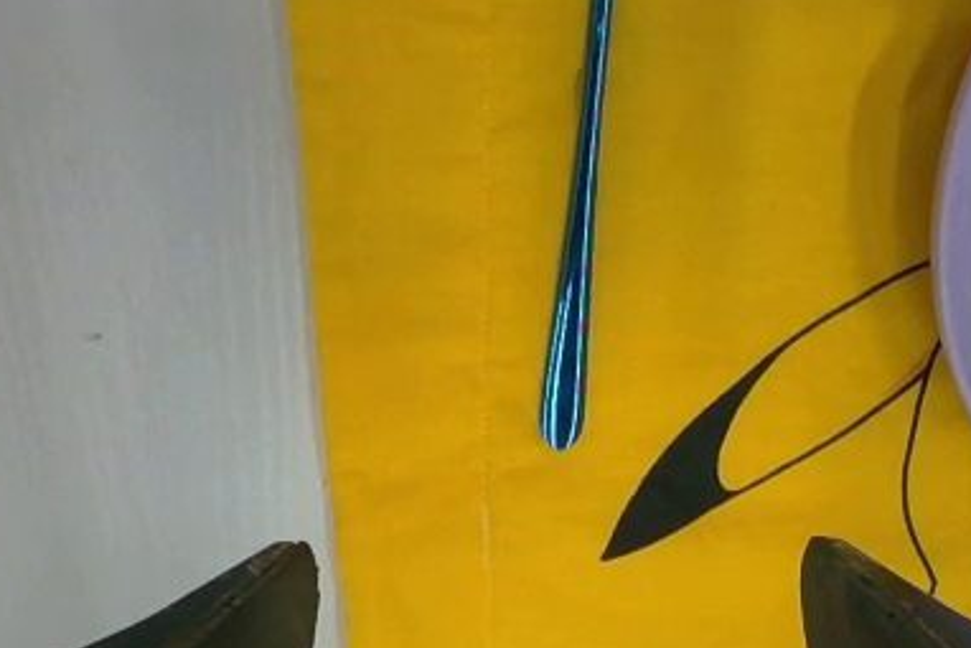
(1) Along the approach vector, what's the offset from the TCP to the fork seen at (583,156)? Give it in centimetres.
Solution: 12.0
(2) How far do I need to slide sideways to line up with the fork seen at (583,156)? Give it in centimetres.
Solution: 0.6 right
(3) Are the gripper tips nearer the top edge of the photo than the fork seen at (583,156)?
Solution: no
